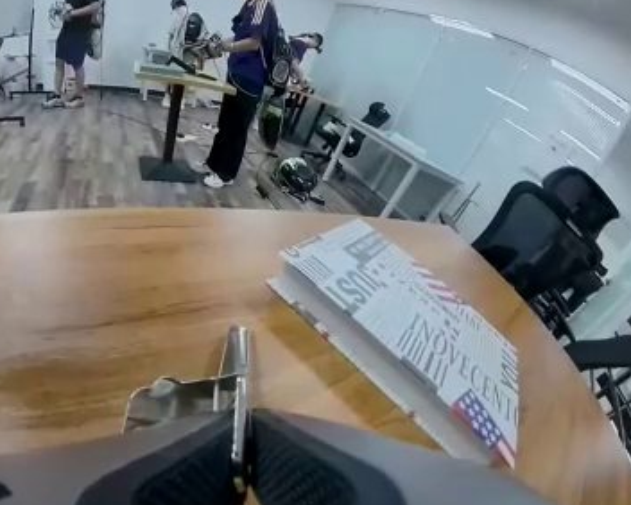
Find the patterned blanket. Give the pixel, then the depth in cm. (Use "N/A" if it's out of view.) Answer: N/A
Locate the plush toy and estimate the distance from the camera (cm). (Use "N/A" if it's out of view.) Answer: N/A
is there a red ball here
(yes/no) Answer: no
Point to the booklet, then give the depth in cm. (Use "N/A" if it's out of view.) Answer: column 404, row 312, 23.6 centimetres
